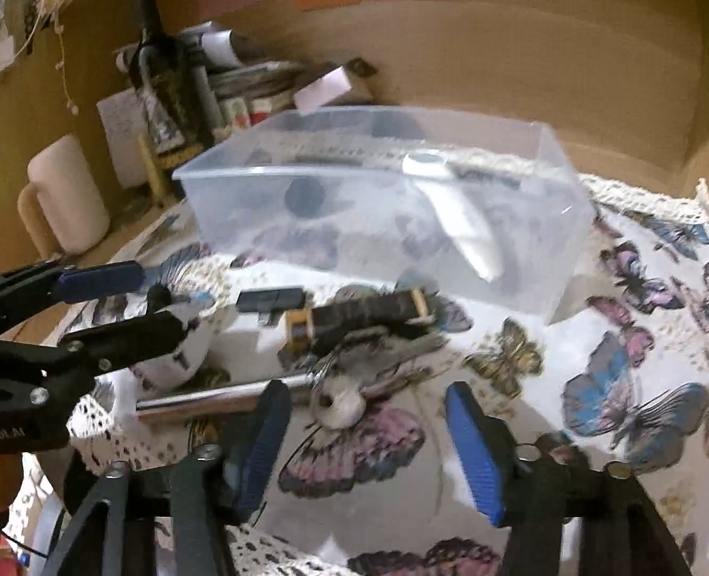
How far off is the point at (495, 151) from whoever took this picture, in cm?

Depth: 26.1 centimetres.

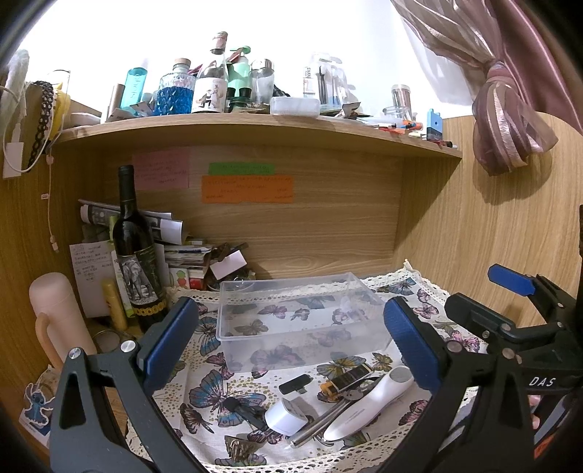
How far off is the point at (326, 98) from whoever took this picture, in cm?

Depth: 43.4 centimetres.

